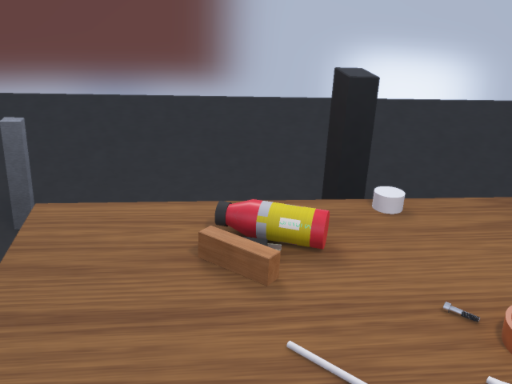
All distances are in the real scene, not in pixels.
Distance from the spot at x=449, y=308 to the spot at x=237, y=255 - 215 mm
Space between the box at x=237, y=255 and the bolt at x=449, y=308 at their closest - 164 mm
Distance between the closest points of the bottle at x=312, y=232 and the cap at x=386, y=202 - 122 mm
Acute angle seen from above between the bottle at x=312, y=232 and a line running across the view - 16°
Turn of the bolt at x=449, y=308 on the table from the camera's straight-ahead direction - 53°
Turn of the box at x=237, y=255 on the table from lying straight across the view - 36°
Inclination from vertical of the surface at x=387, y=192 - 89°
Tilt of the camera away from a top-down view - 68°
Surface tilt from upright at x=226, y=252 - 0°
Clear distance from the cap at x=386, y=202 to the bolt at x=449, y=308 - 224 mm
